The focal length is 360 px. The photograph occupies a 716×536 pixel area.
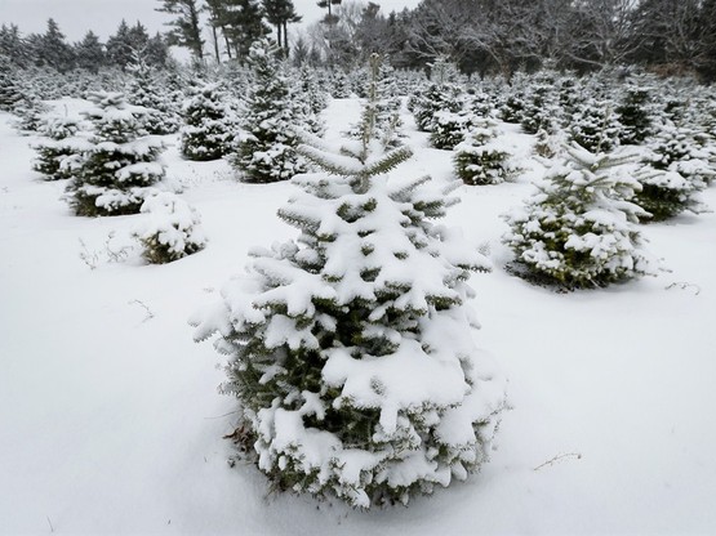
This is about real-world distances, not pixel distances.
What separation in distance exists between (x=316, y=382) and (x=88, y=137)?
323 inches

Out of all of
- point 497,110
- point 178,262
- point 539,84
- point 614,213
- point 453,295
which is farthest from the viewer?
point 497,110

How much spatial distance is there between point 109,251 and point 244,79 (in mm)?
23039

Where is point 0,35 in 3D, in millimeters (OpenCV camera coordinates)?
(-45687, -29842, 48222)

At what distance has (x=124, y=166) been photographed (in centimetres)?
778

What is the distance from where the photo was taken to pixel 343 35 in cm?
4545

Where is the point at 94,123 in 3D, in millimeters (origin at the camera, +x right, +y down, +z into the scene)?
(-5183, -2865, 7338)

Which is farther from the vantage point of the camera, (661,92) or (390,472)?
(661,92)

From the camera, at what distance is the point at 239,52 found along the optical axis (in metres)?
37.1

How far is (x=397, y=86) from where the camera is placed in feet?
94.9

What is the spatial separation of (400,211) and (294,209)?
0.62m

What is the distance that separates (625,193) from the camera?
4.52m

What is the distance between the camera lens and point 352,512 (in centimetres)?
227

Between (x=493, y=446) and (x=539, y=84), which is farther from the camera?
(x=539, y=84)

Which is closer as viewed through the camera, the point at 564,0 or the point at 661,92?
the point at 661,92

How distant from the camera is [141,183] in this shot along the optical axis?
794cm

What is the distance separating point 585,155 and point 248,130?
9217 millimetres

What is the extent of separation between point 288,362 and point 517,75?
26887mm

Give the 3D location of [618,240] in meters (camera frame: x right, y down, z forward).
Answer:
(3.14, -0.33, 4.14)

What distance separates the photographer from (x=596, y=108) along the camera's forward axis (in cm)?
1427

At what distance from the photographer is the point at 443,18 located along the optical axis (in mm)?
33830

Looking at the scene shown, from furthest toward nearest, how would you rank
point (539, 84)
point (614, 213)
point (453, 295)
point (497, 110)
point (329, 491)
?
1. point (497, 110)
2. point (539, 84)
3. point (614, 213)
4. point (329, 491)
5. point (453, 295)

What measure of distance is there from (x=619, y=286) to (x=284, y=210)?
16.2 ft
